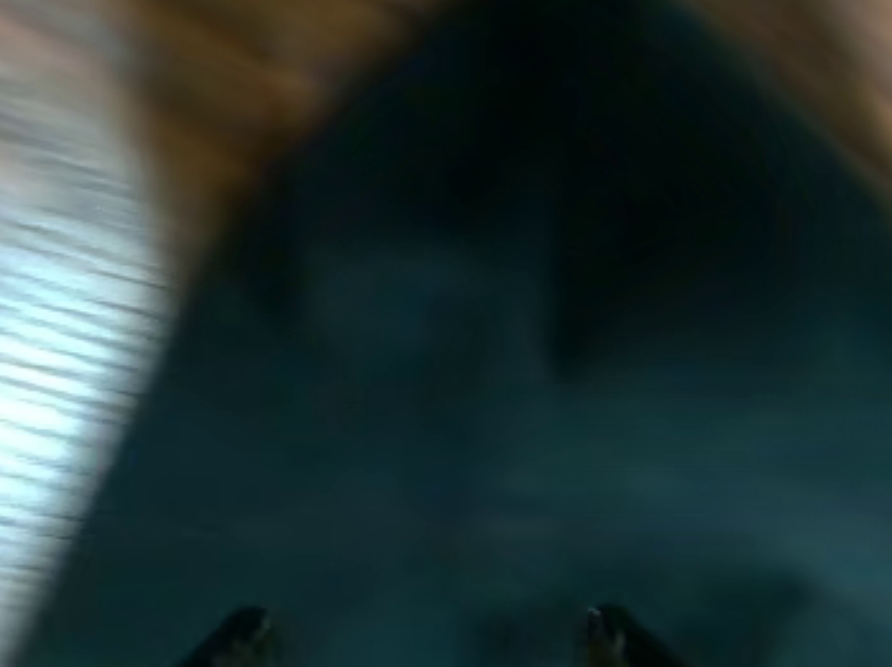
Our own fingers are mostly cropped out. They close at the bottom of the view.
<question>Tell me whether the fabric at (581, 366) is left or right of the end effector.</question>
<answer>right</answer>
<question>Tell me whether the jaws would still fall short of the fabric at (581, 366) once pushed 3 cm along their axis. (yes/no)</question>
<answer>yes</answer>
